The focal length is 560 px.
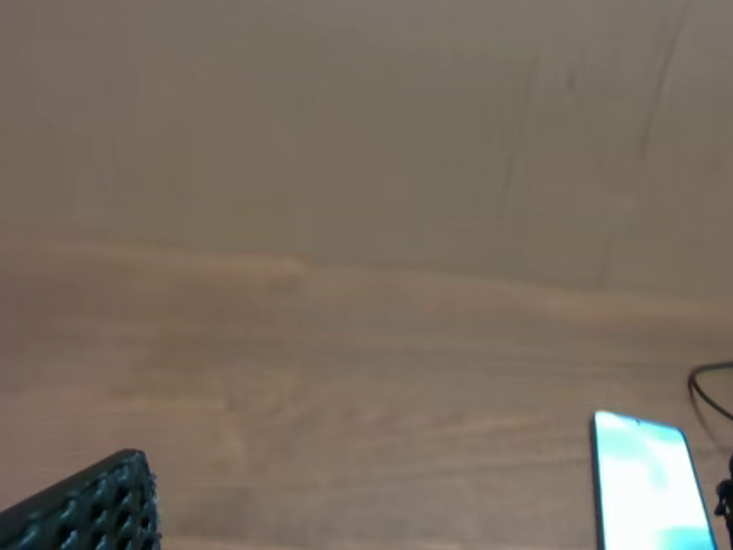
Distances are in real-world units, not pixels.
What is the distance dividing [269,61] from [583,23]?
12.59 inches

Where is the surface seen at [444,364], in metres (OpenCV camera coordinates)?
(0.072, 0.082, 0.505)

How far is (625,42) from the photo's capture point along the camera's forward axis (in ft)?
1.826

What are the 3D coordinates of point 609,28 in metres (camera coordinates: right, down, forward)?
(0.249, -0.253, 0.551)

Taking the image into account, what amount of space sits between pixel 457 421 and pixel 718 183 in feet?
1.460

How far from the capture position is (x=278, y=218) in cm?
64.9

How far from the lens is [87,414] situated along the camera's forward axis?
0.419 metres

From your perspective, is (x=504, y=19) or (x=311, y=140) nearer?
(x=504, y=19)

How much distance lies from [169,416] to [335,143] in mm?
327

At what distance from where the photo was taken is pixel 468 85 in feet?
1.905

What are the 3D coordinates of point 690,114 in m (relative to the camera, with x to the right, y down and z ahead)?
(0.359, -0.178, 0.585)

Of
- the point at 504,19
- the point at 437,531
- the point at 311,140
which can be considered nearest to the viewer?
the point at 437,531

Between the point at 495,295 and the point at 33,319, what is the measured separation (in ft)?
1.478

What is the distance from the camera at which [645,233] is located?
2.124 feet

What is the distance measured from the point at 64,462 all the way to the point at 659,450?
1.387 feet

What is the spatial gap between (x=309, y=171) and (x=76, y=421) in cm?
33.4

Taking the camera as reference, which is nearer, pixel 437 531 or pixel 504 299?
pixel 437 531

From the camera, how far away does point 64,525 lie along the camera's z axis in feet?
0.216

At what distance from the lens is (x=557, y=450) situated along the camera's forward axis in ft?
1.372

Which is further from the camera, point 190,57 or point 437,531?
point 190,57

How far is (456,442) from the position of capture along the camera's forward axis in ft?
1.381

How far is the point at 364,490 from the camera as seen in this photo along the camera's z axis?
37.4 centimetres

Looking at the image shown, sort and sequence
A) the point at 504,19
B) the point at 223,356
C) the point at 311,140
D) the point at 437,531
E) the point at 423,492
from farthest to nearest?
1. the point at 311,140
2. the point at 504,19
3. the point at 223,356
4. the point at 423,492
5. the point at 437,531
